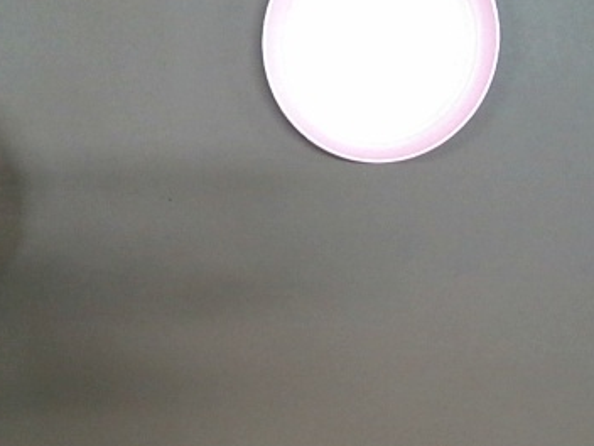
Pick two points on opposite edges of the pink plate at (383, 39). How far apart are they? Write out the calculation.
Physical span ≈ 19.6 cm
Edges: (262, 39), (498, 39)
Span in pixels = 498 − 262 = 236 px
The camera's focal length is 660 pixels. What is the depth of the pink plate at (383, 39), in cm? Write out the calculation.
Distance = focal length × physical span / span in pixels = 660 × 19.6 / 236 = 54.8 cm
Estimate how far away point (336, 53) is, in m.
0.554
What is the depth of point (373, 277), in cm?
61.8
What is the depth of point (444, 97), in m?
0.559
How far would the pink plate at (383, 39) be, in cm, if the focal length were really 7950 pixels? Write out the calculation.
Distance = focal length × physical span / span in pixels = 7950 × 19.6 / 236 = 660.3 cm
